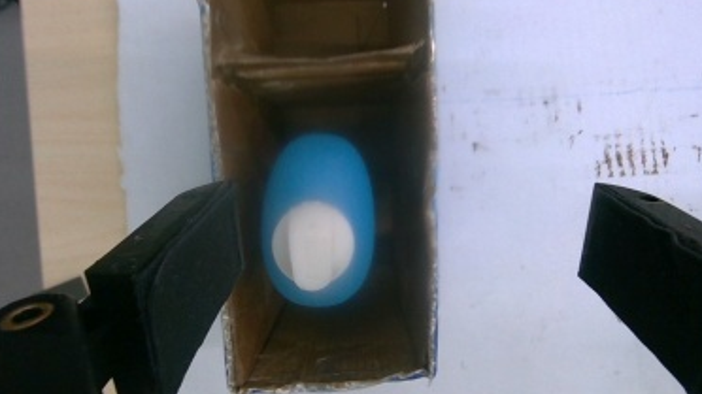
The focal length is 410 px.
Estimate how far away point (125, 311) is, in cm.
6.1
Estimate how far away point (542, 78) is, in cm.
36.7
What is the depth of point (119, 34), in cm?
35.1
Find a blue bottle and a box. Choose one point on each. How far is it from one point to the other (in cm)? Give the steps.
Blue bottle: at (317, 212), depth ≈ 16.6 cm
Box: at (316, 10), depth ≈ 34.7 cm
Difference across the image ≈ 15.5 cm
Depth difference = 34.7 − 16.6 = 18.1 cm
Total distance = √(difference across the image² + depth difference²) = √(15.5² + 18.1²) = 23.8 cm
